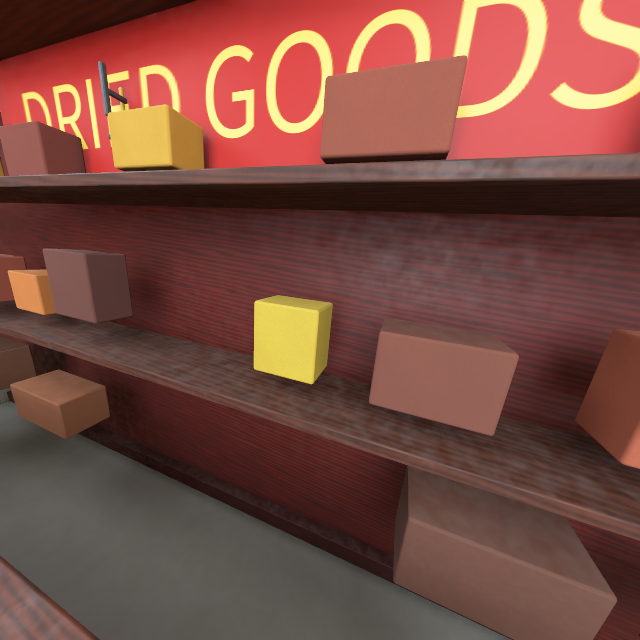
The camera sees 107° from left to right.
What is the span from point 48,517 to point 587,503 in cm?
216.4

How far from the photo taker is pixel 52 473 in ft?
4.721

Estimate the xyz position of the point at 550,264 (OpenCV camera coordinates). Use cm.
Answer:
(66.6, -16.0, 68.2)

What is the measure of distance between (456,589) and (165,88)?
168.5cm

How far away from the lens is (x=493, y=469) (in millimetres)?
522

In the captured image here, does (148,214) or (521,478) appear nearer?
(521,478)

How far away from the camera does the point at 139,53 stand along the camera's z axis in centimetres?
79.0

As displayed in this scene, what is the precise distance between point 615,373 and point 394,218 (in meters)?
0.652

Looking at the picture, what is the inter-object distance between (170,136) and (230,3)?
1.358 feet

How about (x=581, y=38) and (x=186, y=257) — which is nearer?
(x=581, y=38)

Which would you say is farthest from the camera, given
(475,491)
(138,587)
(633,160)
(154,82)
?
(138,587)

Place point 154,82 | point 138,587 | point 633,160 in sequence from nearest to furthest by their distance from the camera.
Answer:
point 633,160 < point 154,82 < point 138,587

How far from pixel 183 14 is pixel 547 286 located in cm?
136.2

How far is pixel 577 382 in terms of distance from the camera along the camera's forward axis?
0.723 metres

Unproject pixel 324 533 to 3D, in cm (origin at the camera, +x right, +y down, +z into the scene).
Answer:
(2.2, 105.6, 116.8)

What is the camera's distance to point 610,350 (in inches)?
20.12

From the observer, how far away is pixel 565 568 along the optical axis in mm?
512

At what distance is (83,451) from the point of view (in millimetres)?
1604

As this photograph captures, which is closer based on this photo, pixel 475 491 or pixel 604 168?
pixel 604 168

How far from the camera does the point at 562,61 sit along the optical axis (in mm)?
485

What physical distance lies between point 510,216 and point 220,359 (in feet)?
3.535

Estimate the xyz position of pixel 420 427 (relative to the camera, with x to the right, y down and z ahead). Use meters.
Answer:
(0.271, 0.290, 0.637)

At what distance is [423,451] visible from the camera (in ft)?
1.825
